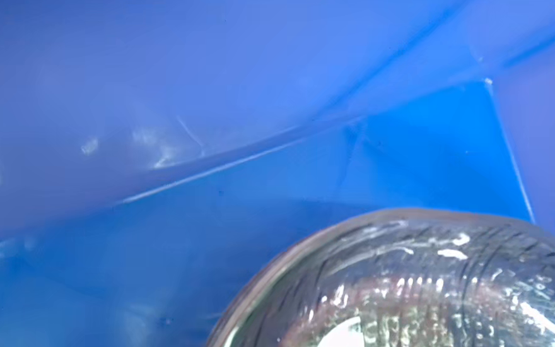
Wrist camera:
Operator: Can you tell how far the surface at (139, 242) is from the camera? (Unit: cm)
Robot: It's about 10.6 cm away.
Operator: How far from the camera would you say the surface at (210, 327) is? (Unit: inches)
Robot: Depth: 4.3 in.
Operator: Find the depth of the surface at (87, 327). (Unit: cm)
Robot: It's about 9.8 cm away.
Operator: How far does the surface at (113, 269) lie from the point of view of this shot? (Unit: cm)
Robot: About 10.2 cm.
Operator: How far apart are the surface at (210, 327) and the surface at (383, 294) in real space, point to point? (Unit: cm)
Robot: It comes to 4.5 cm.
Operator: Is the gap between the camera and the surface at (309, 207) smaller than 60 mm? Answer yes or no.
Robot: no
